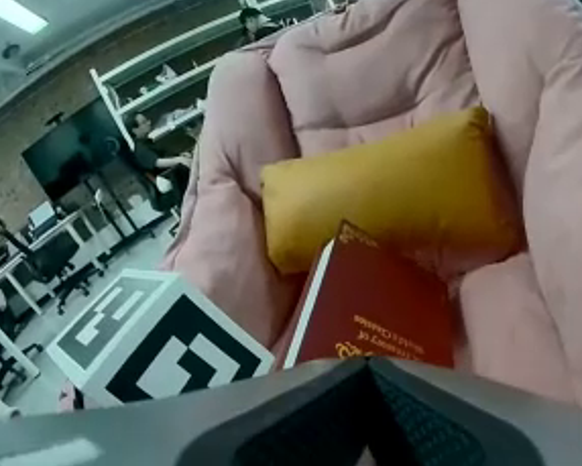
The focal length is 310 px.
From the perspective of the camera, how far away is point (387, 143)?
374mm

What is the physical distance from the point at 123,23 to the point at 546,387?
191.35 inches

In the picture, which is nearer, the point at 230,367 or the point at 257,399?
the point at 257,399

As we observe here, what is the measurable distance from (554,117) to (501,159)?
0.110 meters

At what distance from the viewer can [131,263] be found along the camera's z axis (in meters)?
3.447

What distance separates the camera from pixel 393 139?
0.372 meters

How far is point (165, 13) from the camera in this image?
11.418 feet

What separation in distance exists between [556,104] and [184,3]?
15.241 feet

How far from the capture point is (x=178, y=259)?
0.444 m

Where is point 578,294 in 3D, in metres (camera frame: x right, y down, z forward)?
(0.200, 0.050, 0.157)

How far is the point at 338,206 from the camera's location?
392mm

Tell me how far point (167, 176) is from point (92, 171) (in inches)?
61.97

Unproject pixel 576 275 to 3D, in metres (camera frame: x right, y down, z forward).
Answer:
(0.204, 0.037, 0.161)

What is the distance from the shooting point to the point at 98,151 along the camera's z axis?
137.62 inches

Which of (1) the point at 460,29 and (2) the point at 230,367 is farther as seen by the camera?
(1) the point at 460,29

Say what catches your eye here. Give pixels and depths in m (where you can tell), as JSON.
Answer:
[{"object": "book", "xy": [387, 306]}, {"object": "cushion", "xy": [395, 190], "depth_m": 0.354}]

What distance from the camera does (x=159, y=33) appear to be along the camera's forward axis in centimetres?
353.0

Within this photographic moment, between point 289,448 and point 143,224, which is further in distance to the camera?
point 143,224
